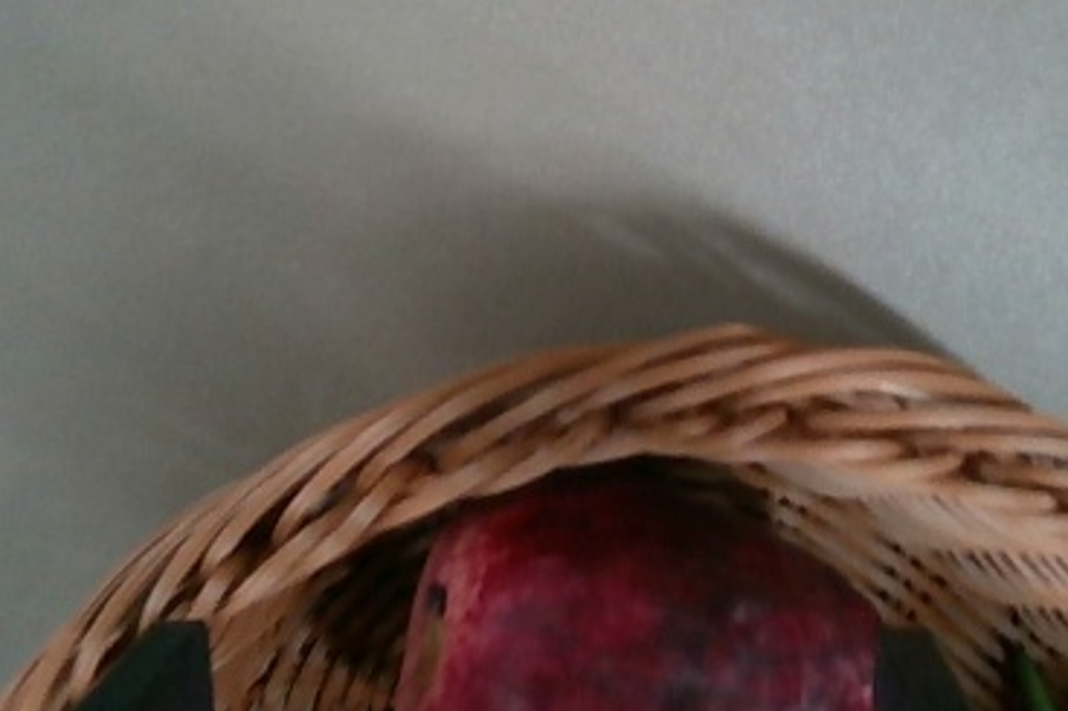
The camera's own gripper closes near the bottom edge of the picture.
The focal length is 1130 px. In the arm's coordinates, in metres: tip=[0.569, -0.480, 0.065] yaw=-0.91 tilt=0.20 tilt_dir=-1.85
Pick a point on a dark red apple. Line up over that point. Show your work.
Dark red apple: pixel (634, 703)
Where the gripper would land: (540, 673)
Gap right in the image ≈ 0.014 m
Gap up in the image ≈ -0.005 m
Image right, in the arm's axes = (cos(yaw), sin(yaw)) = (cos(-0.91), sin(-0.91)) = (0.614, -0.790)
Image up, in the arm's axes = (-sin(yaw), cos(yaw)) = (0.790, 0.614)
Move = gap right × image right + gap up × image up = 0.014 × (0.614, -0.790) + (-0.005) × (0.790, 0.614) = (0.005, -0.014) m
Goal = tip + move = (0.569, -0.480) + (0.005, -0.014) = (0.574, -0.494) m
Distance to move = √(0.005² + (-0.014)²) = 0.015 m
Lined up before moving (within 0.02 m)? 0.015 < 0.02, so yes
